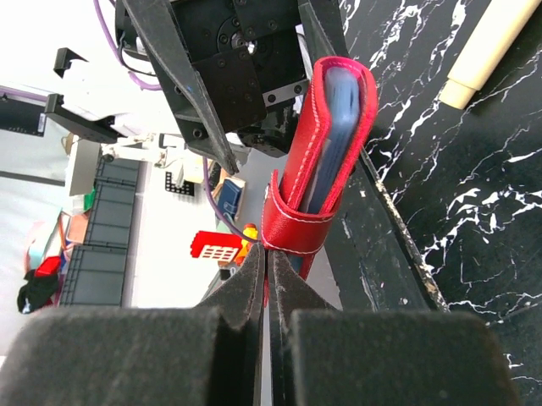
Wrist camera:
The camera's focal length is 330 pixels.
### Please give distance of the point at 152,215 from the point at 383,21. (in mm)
approx. 2522 millimeters

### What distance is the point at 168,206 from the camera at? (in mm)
approx. 2811 millimeters

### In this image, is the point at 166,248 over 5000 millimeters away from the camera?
no

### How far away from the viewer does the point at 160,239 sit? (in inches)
approx. 101.7 inches

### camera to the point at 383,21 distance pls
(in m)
approx. 0.451 meters

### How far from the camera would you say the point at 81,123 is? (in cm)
approx. 44.9 centimeters

